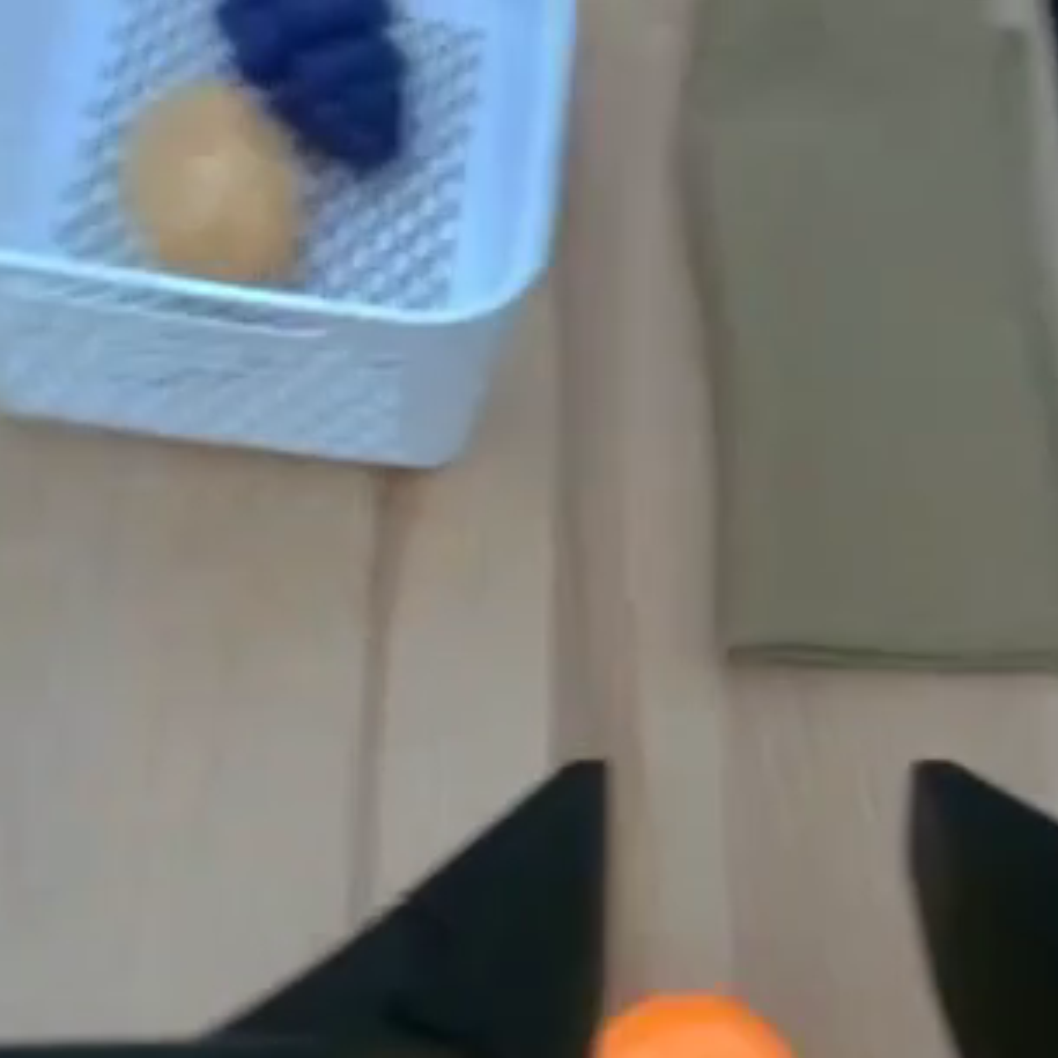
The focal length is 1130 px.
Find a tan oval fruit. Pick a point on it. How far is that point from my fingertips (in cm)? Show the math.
Where the fingertips would meet: pixel (772, 822), depth ≈ 11.0 cm
Tan oval fruit: pixel (209, 168), depth ≈ 28.3 cm
Ahead = object depth - fingertip depth = 28.3 - 11.0 = 17.3 cm
Right of the fingertips ≈ -12.6 cm
Down from the fingertips ≈ -13.5 cm
Total distance = √(ahead² + right² + down²) = √(17.3² + (-12.6)² + (-13.5)²) = 25.3 cm
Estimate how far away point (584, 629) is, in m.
0.300
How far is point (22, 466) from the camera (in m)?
0.281
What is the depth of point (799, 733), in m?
0.304
